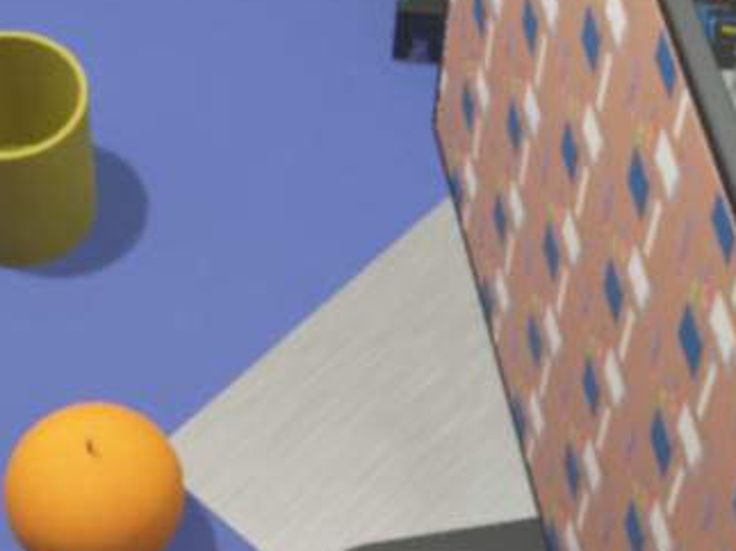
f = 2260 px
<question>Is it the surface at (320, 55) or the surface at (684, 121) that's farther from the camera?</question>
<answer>It would be the surface at (320, 55).</answer>
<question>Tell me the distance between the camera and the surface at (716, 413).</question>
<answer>Somewhere near 63 cm.</answer>
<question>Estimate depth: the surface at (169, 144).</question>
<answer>113 cm or so.</answer>
